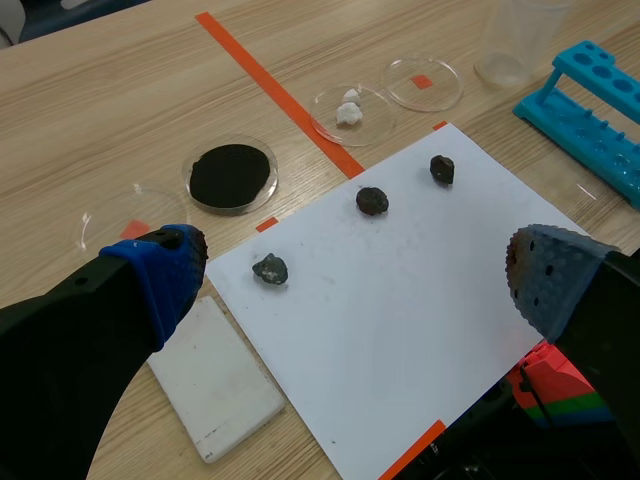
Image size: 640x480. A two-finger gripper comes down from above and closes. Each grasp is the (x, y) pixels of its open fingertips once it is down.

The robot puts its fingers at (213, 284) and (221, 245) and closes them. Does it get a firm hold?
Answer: No

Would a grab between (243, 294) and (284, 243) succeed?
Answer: Yes

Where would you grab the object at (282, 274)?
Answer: [[261, 294], [282, 253]]

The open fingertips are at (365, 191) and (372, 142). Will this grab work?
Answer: No

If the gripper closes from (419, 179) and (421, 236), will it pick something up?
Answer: No

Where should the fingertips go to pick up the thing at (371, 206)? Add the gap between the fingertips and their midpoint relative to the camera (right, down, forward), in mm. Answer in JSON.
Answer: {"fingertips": [[333, 196], [411, 213]], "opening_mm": 72, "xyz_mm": [44, -39, 358]}

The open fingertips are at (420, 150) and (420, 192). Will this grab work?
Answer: No

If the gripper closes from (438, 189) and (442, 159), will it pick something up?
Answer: Yes

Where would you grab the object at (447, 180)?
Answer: [[416, 165], [463, 183]]

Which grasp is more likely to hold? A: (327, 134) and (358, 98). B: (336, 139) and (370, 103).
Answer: B

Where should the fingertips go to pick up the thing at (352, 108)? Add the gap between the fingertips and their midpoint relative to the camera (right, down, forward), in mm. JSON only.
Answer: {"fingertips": [[326, 115], [369, 120]], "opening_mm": 46, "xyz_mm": [26, -136, 414]}

